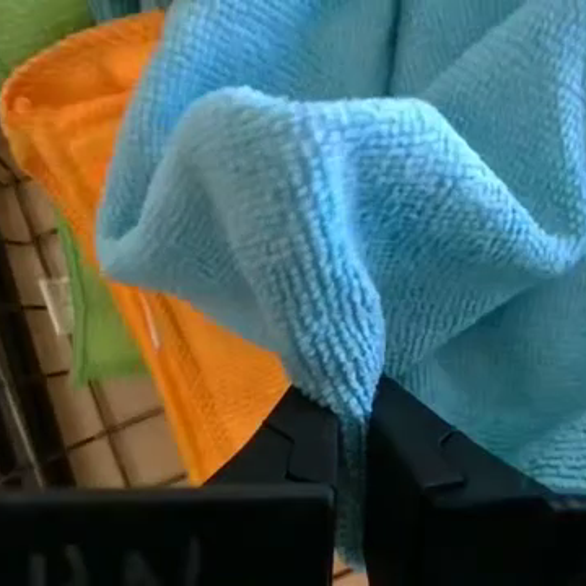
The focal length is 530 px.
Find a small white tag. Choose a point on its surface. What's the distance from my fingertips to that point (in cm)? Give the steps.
Where the fingertips would meet: pixel (348, 389), depth ≈ 11.0 cm
Small white tag: pixel (54, 287), depth ≈ 18.8 cm
Ahead = object depth − fingertip depth = 18.8 − 11.0 = 7.8 cm
Right of the fingertips ≈ -9.8 cm
Down from the fingertips ≈ -2.3 cm
Straight-line distance = √(ahead² + right² + down²) = √(7.8² + (-9.8)² + (-2.3)²) = 12.7 cm
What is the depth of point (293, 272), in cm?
8.5
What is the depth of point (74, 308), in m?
0.173
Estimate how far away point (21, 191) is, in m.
0.193
